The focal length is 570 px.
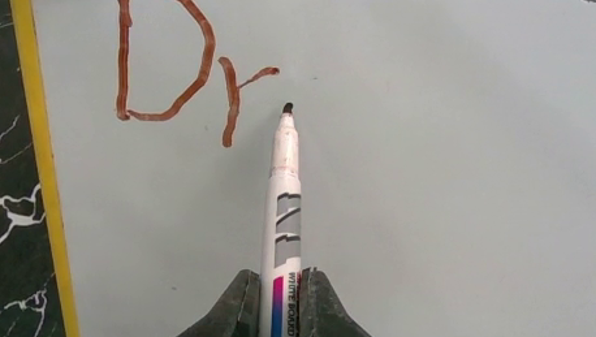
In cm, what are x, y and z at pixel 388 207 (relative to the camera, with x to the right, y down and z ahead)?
(3.6, 1.6, 22.2)

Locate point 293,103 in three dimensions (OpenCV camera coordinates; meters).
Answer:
(-0.001, -0.022, 0.200)

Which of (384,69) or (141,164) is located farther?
(141,164)

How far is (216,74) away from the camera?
0.640ft

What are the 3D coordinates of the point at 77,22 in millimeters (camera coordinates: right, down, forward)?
(-71, -47, 187)

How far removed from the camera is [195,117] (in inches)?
8.03

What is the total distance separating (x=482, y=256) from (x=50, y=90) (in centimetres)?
18.0

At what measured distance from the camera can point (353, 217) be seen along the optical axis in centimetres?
22.5

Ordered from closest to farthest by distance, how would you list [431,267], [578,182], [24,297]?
1. [578,182]
2. [431,267]
3. [24,297]

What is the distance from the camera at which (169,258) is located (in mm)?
239

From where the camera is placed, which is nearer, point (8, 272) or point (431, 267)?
point (431, 267)

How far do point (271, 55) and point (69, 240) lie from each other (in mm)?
118

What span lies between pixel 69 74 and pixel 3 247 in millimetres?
194

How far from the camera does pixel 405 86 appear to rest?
195 mm

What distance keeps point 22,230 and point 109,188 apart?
0.16 metres

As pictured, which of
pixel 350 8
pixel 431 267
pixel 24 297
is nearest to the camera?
pixel 350 8

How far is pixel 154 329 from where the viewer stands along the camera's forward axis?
263mm

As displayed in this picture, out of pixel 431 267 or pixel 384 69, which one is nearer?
pixel 384 69

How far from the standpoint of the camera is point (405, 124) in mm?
202

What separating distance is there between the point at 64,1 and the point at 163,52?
1.30 inches

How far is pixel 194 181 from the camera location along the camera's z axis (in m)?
0.22

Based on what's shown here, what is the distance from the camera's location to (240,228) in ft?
0.75

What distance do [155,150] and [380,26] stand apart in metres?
0.09
